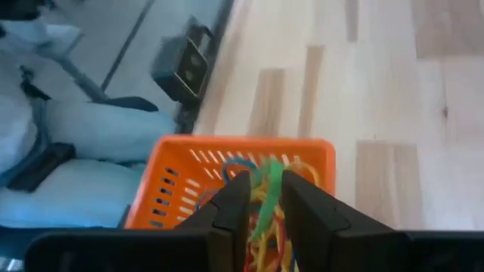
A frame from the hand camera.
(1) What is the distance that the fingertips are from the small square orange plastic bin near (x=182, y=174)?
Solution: From the end effector fingertips to the small square orange plastic bin near (x=182, y=174) it is 0.089 m.
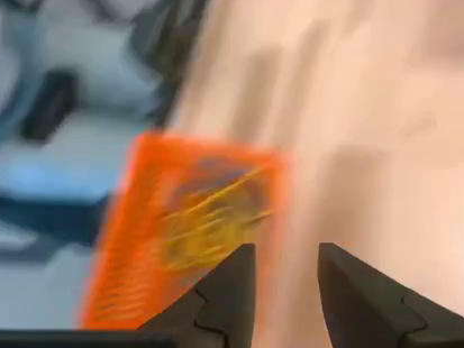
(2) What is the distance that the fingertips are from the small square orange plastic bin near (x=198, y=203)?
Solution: From the end effector fingertips to the small square orange plastic bin near (x=198, y=203) it is 0.181 m.
